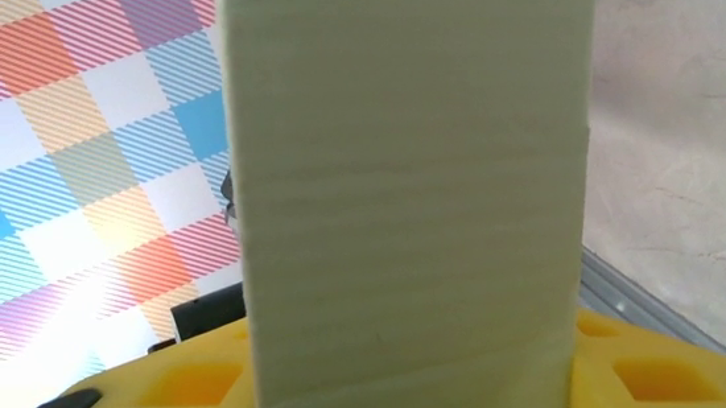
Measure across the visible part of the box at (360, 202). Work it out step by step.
Actual size: about 4.3 cm
Opposite edges: (237, 197), (582, 213)
Apparent size = sqrt((582 - 237)^2 + (213 - 197)^2) = 345 px
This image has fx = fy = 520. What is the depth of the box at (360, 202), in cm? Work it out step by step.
Distance from the camera = focal length * actual size / apparent size = 520 * 4.3 / 345 = 6.5 cm
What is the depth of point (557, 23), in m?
0.062
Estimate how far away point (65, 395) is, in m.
0.063
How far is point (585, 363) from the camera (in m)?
0.068
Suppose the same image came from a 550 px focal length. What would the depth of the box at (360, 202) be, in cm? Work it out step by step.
Distance from the camera = focal length * actual size / apparent size = 550 * 4.3 / 345 = 6.9 cm
